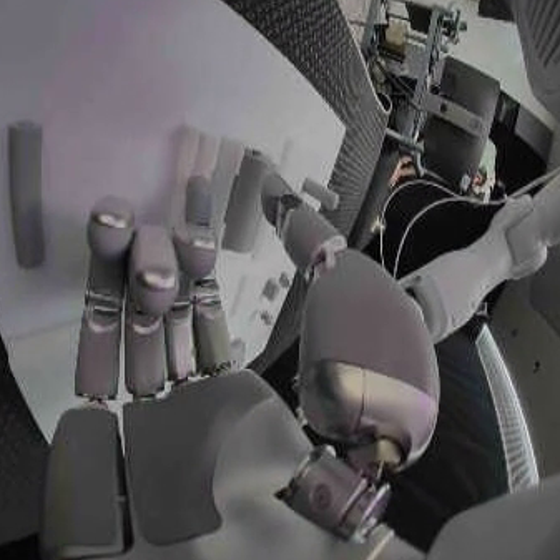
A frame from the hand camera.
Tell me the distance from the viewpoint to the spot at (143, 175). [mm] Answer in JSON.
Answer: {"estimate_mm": 103}
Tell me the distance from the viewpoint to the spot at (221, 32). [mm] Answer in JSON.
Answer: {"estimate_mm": 95}
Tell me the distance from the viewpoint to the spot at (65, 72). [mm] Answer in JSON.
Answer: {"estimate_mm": 45}
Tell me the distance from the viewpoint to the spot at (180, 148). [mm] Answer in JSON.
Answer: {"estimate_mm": 115}
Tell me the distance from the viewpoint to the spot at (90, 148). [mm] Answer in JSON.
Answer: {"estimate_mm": 71}
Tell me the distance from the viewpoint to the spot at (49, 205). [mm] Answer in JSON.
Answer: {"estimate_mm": 65}
